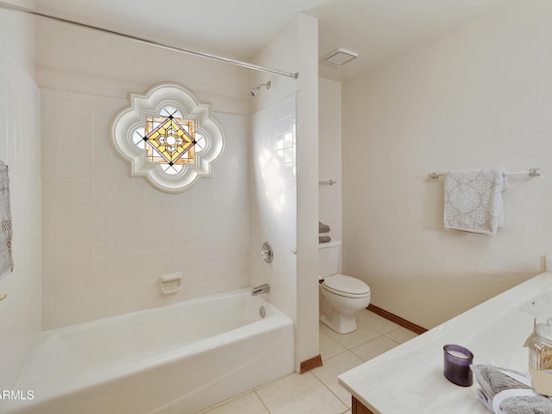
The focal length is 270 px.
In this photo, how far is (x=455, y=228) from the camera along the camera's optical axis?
6.26 ft

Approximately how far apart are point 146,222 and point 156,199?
0.19 metres

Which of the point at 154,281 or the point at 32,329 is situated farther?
the point at 154,281

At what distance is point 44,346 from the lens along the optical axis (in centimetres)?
157

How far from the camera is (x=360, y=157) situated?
107 inches

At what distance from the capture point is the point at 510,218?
1.72 meters

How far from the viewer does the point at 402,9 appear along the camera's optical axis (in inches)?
68.1

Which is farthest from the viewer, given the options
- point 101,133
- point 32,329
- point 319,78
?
point 319,78

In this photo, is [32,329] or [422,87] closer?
[32,329]

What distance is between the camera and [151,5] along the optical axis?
1.66 meters

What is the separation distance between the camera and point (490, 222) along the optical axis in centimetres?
173

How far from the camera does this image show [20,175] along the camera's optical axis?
137cm

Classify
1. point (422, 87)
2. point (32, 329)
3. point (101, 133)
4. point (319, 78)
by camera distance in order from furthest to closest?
point (319, 78) > point (422, 87) > point (101, 133) > point (32, 329)

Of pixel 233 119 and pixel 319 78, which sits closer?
pixel 233 119

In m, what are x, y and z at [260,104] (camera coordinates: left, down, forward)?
(0.13, -0.86, 2.23)

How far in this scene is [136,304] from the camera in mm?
2004

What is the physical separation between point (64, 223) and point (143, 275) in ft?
2.06

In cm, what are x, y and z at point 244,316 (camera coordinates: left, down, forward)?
(26, 94, 226)

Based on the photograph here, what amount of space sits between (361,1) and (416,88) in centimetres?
90

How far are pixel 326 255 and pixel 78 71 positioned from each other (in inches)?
95.2

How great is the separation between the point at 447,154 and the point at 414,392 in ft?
6.16

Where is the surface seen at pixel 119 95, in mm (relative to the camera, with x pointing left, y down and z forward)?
(1125, -804, 1906)

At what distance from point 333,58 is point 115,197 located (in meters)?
2.09
